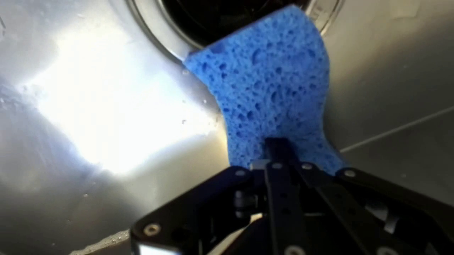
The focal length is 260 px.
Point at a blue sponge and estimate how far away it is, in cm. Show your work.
Location: (262, 68)
Endpoints: (226, 128), (328, 81)
Size in the image = sqrt((328 - 226)**2 + (128 - 81)**2) = 112 px
Physical size ~ 6.4 cm
Depth = focal length * physical size / size in the image = 260 * 6.4 / 112 = 14.9 cm
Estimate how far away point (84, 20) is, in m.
0.140
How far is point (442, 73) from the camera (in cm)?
16.6
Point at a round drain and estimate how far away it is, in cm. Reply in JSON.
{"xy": [185, 24], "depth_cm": 15.6}
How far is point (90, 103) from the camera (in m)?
0.165
